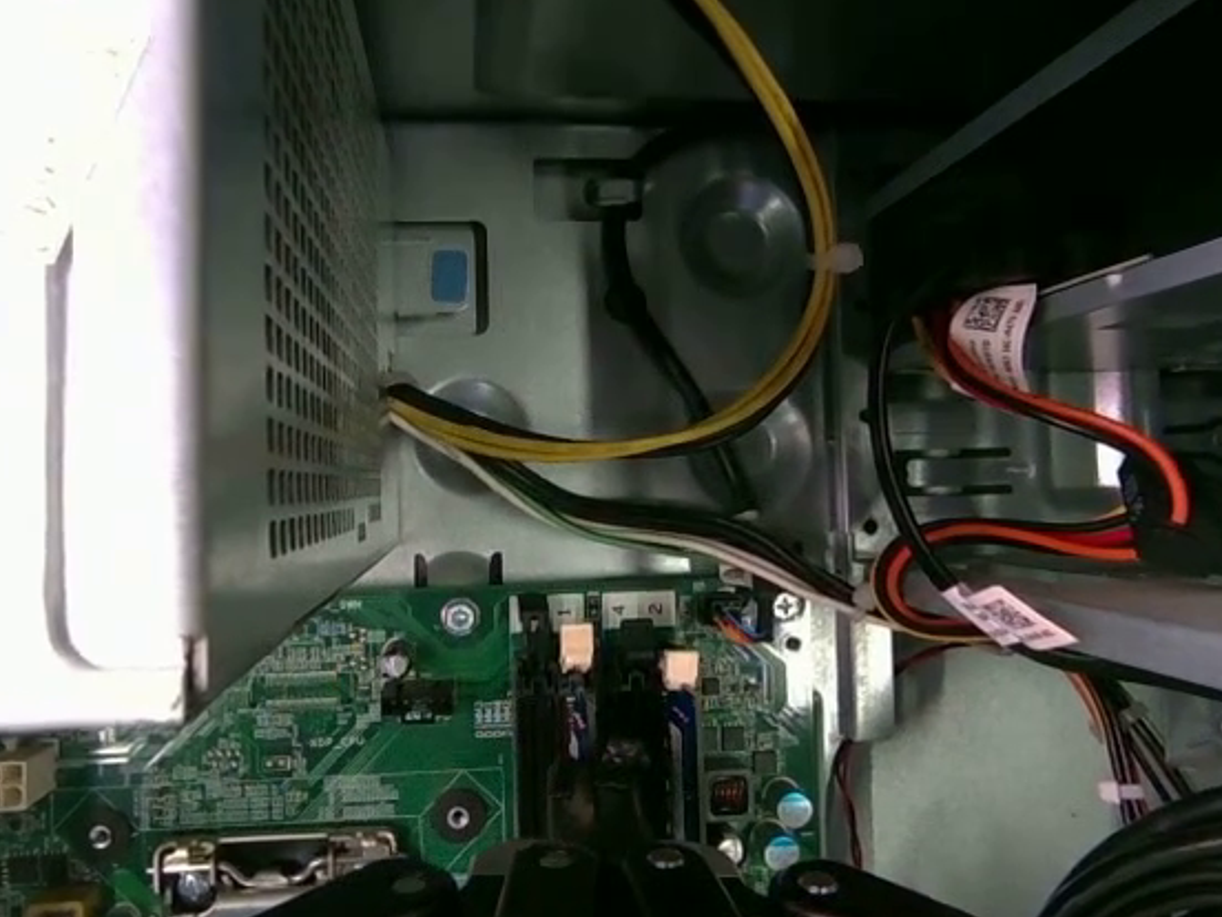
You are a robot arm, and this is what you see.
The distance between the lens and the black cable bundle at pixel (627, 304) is 20.7 cm.
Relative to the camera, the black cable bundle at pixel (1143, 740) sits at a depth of 16.7 cm.
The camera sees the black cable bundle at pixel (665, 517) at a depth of 19.5 cm.
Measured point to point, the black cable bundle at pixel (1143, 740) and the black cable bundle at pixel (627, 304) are 13.8 cm apart.
